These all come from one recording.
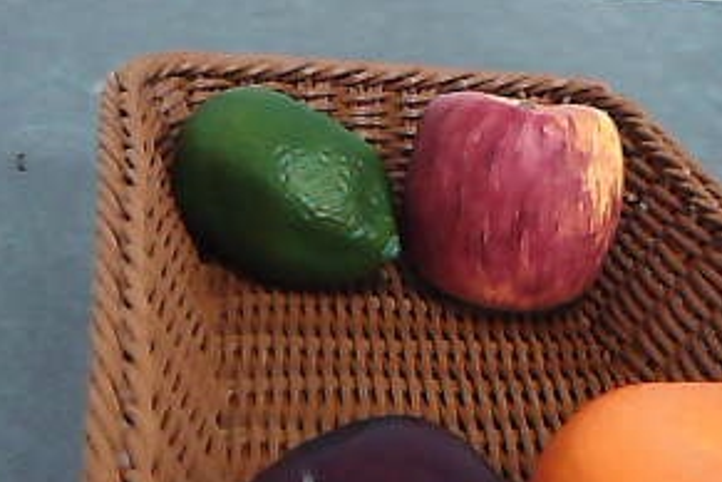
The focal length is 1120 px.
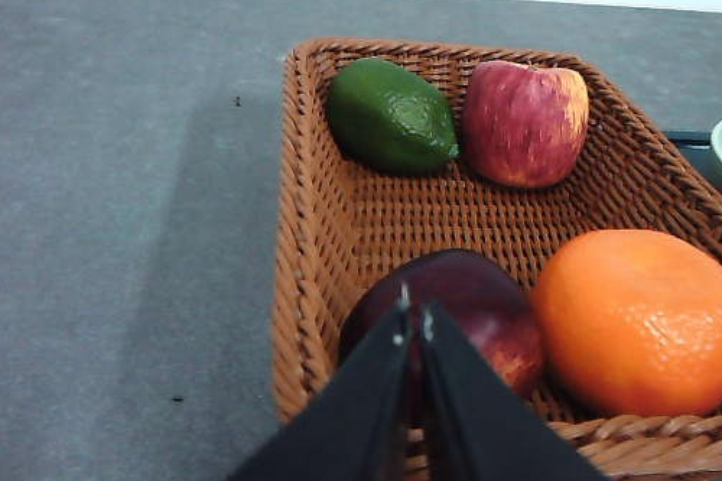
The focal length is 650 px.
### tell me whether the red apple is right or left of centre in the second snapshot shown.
Right.

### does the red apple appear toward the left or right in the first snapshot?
Right.

